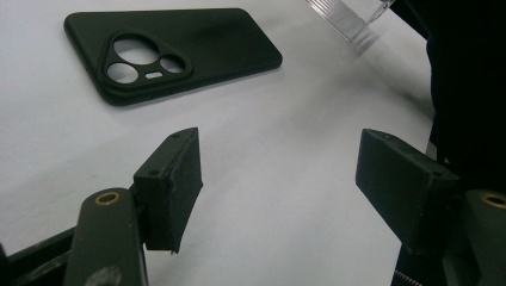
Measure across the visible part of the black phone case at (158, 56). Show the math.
Physical size ≈ 16.3 cm
Endpoints: (81, 58), (279, 53)
Size in the image = sqrt((279 - 81)^2 + (58 - 53)^2) = 198 px
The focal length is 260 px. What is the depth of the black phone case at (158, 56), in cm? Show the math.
Depth = focal length * physical size / size in the image = 260 * 16.3 / 198 = 21.4 cm
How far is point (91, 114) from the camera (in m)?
0.154
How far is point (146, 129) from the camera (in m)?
0.164
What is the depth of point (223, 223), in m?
0.156
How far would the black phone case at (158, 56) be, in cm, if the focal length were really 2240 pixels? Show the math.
Depth = focal length * physical size / size in the image = 2240 * 16.3 / 198 = 184.4 cm
